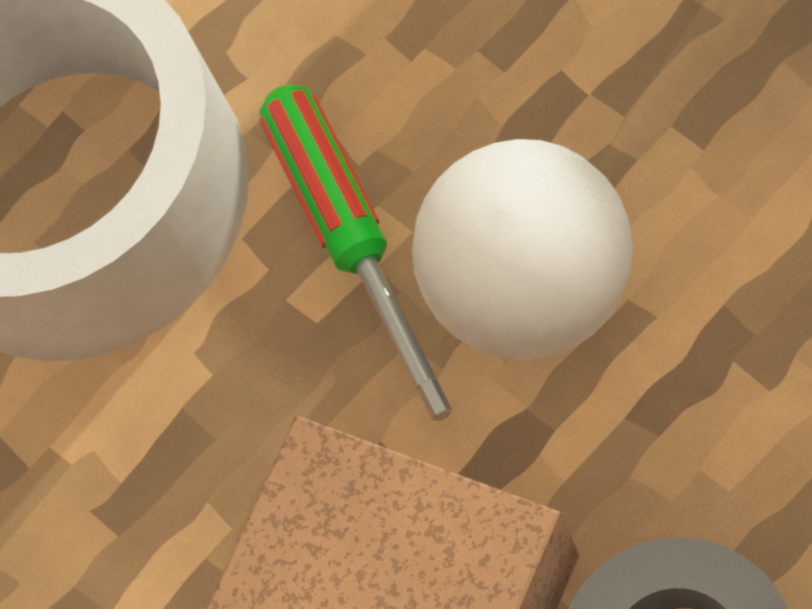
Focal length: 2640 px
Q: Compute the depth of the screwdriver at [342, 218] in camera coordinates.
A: 27.9 in
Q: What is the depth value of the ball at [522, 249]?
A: 25.7 in
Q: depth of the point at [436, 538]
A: 25.4 in
